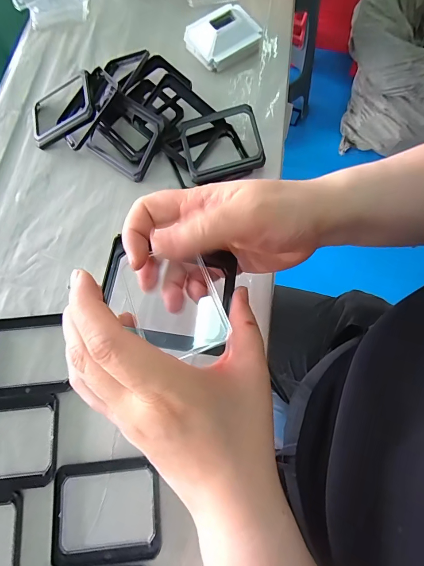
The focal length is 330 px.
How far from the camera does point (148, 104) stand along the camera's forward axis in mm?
374

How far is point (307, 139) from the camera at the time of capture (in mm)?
1283

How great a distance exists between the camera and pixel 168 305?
8.30 inches

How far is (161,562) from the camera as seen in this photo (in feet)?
0.780

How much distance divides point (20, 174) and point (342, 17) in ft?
4.640

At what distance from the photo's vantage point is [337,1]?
114.7cm

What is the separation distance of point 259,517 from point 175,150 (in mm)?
328

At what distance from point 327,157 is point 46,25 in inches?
42.54

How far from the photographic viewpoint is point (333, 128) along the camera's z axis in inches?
51.27

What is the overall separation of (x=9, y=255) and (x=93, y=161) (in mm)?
132

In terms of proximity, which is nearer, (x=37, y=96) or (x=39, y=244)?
(x=39, y=244)

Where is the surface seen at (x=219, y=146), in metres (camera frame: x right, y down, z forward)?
(0.009, -0.154, 0.367)

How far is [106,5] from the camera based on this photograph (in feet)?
1.444

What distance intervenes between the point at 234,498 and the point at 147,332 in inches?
3.71

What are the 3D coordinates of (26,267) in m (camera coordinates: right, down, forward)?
(-0.181, -0.015, 0.320)

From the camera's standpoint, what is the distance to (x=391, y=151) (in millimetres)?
1203

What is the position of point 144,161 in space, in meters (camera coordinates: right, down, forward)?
(-0.069, -0.124, 0.333)

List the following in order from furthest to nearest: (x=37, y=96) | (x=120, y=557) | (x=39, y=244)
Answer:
(x=37, y=96) > (x=39, y=244) > (x=120, y=557)

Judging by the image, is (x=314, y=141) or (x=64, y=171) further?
(x=314, y=141)

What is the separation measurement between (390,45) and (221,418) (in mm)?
1242

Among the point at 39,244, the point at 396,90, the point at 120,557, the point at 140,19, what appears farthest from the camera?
the point at 396,90

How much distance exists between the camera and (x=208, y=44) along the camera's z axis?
1.254ft

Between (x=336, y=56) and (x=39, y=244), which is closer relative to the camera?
(x=39, y=244)
